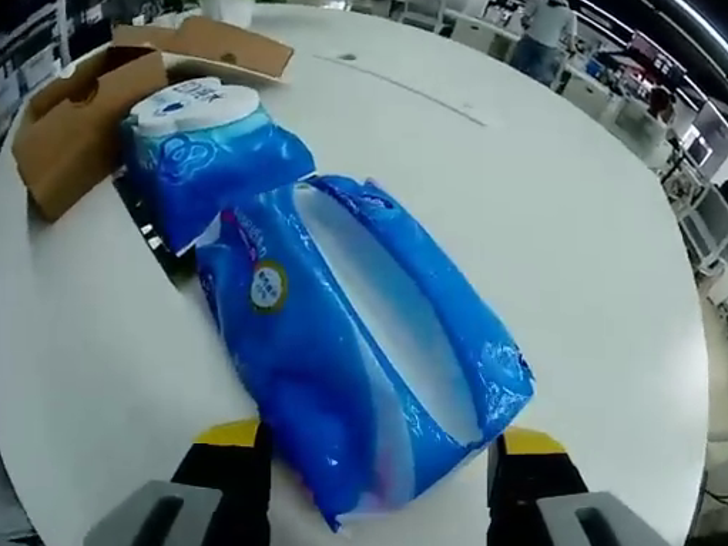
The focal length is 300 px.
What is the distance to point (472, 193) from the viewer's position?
230 millimetres

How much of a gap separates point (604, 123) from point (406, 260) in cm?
292.6

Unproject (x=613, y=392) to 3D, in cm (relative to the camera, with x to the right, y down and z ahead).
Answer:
(17.6, 8.3, 14.6)

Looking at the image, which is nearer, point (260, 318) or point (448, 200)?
point (260, 318)

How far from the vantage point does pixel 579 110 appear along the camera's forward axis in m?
0.586

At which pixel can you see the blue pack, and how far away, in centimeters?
[364,349], 8.0 centimeters

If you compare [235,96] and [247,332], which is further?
[235,96]

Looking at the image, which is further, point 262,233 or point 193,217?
point 193,217

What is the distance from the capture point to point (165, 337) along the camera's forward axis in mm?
130

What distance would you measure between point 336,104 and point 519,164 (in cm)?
20.6

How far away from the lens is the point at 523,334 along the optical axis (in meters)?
0.162

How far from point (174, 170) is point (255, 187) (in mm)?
46

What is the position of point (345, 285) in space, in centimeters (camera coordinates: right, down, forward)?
(-0.6, 0.4, 9.0)

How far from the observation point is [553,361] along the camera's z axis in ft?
0.507

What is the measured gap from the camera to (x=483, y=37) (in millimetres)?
2042

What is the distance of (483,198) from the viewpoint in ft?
0.750

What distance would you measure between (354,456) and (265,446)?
0.032 metres

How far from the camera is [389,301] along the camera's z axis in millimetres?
90
